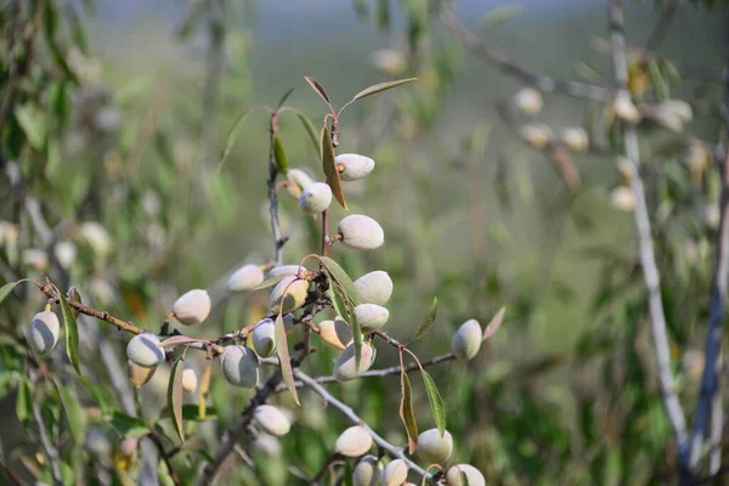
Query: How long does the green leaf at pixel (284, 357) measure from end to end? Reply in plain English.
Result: About 59 millimetres, I think.
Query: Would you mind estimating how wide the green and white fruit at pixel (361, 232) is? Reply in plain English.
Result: That'd be about 24 millimetres.
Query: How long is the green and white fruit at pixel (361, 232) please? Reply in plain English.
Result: I make the green and white fruit at pixel (361, 232) about 34 millimetres.
